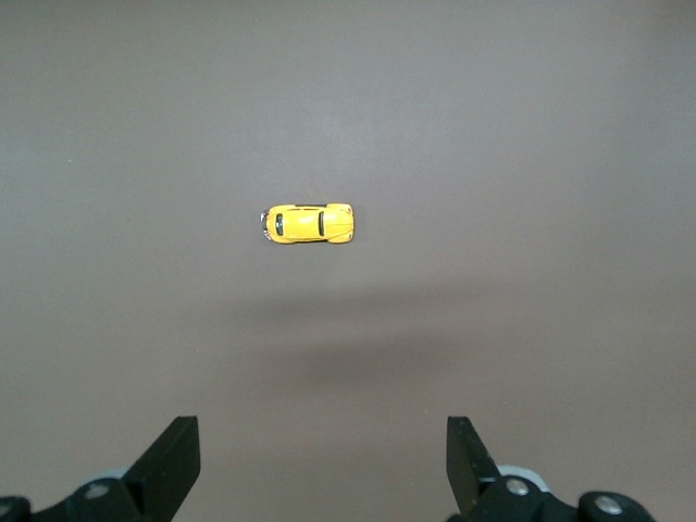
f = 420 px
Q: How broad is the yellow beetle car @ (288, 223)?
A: It measures about 4.4 cm.
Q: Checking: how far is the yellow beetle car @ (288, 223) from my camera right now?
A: Around 49.8 cm.
